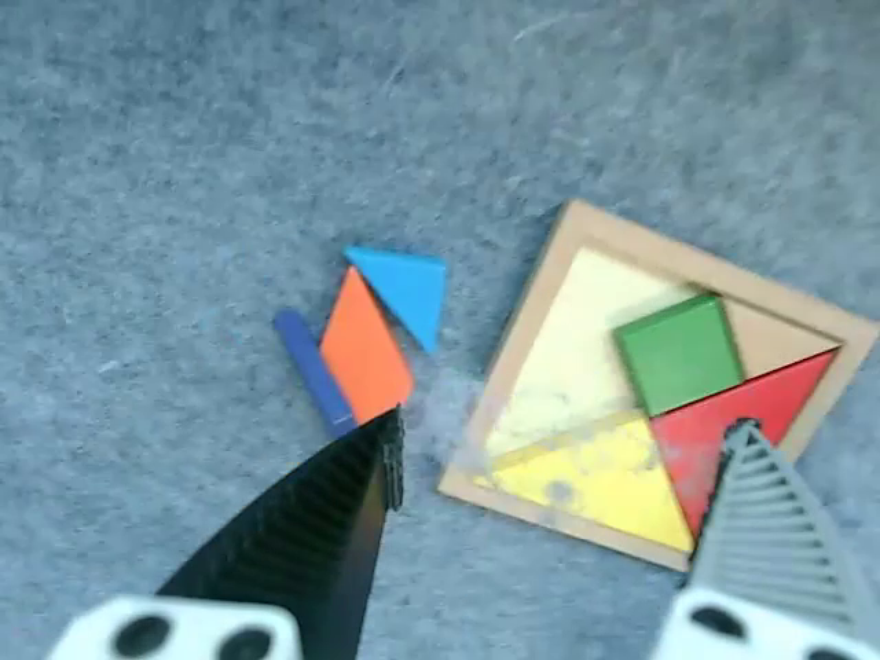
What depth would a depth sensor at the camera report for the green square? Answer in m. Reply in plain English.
Relative to the camera, the green square sits at a depth of 0.218 metres.
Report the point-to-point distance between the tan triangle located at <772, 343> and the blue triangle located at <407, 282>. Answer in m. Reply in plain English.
Taking depth into account, the tan triangle located at <772, 343> and the blue triangle located at <407, 282> are 0.130 metres apart.
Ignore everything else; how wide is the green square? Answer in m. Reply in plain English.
Side to side, the width of the green square is about 0.037 metres.
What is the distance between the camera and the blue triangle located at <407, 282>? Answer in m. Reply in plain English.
The blue triangle located at <407, 282> sits 0.210 metres from the camera.
